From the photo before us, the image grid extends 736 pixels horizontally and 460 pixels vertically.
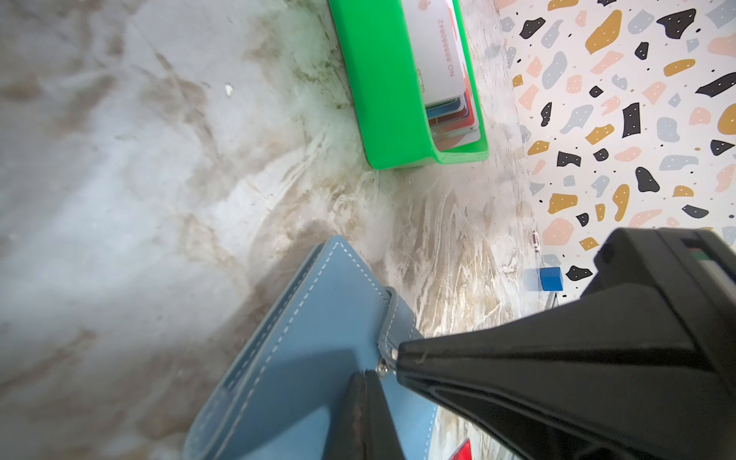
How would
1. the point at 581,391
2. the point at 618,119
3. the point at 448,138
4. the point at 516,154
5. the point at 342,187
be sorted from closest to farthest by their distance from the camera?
the point at 581,391
the point at 342,187
the point at 448,138
the point at 516,154
the point at 618,119

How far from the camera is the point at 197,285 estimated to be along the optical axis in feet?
0.248

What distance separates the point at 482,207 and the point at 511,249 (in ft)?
0.373

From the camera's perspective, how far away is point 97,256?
0.061 m

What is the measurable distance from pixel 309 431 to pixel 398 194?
122 mm

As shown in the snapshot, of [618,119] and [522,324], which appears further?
[618,119]

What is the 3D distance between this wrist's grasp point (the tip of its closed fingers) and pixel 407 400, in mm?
29

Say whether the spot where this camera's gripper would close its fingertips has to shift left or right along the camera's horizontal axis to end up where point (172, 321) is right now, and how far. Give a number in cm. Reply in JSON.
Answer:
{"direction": "left", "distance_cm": 5.2}

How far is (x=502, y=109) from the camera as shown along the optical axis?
1.392 ft

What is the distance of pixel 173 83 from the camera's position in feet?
0.255

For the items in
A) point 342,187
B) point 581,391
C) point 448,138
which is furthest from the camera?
point 448,138

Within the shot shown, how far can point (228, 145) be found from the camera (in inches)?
3.44

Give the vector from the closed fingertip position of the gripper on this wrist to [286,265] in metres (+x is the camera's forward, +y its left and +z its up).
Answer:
(0.002, 0.029, 0.041)

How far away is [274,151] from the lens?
0.100 meters

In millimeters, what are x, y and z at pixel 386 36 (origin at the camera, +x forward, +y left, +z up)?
(115, -10, 85)

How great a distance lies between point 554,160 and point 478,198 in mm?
418

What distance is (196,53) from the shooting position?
0.084 meters

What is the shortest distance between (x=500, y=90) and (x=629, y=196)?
330 millimetres

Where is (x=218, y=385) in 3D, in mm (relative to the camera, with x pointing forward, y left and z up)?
(73, 41, -39)

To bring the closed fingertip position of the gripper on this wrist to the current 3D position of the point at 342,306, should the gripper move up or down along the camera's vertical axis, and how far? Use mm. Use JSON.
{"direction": "up", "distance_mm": 29}

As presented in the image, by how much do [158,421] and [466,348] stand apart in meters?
0.087

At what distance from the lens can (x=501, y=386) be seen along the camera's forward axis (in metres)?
0.072

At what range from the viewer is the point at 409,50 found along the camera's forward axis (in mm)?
111

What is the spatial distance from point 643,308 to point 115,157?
14.6 cm

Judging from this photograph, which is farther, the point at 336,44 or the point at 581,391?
the point at 336,44

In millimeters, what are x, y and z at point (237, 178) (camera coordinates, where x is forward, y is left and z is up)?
(88, 43, 20)
